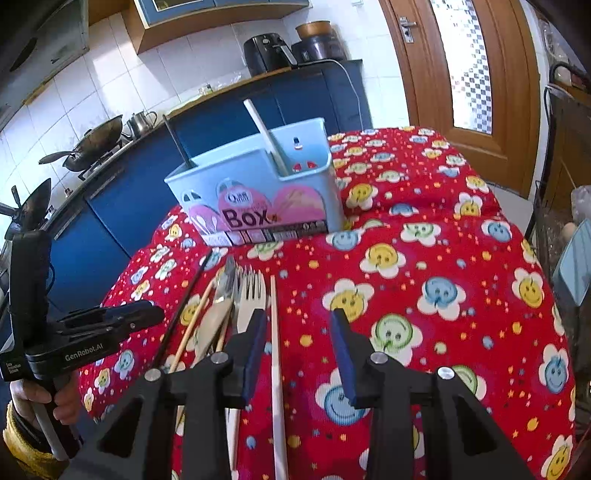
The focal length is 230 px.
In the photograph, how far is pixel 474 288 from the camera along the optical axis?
134mm

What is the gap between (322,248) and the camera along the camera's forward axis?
0.221 meters

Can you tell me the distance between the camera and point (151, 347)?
19.3cm

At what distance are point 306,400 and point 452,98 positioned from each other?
4.979 ft

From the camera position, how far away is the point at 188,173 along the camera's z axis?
0.722ft

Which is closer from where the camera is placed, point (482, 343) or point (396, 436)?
point (396, 436)

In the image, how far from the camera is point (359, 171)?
30.9 cm

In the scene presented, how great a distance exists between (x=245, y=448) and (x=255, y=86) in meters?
1.051

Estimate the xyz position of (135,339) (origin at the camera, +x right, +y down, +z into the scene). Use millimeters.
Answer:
(-196, 116, 208)

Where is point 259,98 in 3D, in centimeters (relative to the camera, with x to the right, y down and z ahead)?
(-15.1, -60.1, 82.8)

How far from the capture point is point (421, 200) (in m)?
0.239

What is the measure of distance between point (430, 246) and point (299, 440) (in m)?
0.183

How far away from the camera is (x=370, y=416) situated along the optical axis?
99 mm

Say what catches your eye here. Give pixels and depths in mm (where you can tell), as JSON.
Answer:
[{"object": "wok", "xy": [95, 139]}, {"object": "white chopstick", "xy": [264, 135], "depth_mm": 233}, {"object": "light blue utensil box", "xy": [259, 192], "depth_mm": 219}, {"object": "wooden door", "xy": [464, 73]}, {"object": "black chopstick", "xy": [184, 300], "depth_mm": 229}]

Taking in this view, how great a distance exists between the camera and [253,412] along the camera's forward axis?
0.121 m

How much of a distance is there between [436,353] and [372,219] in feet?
0.564

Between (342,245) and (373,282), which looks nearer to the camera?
(373,282)
